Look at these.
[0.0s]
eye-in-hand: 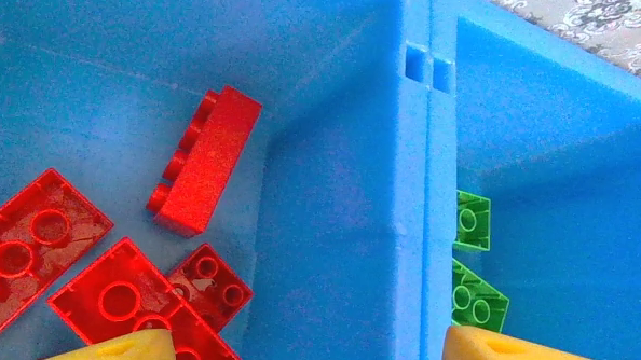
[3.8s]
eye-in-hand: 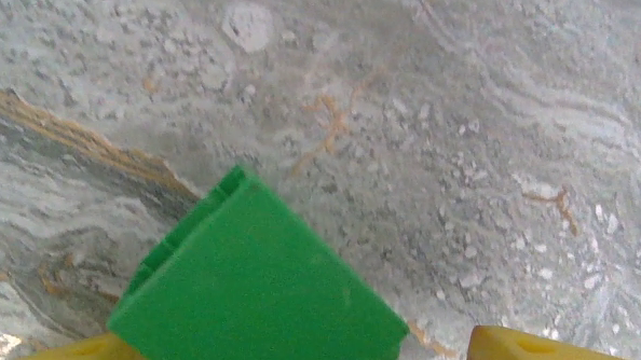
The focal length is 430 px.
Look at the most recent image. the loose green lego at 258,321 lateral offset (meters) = 0.008 left
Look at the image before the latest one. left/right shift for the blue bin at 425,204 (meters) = 0.034 right
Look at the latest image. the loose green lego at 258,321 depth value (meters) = 0.069
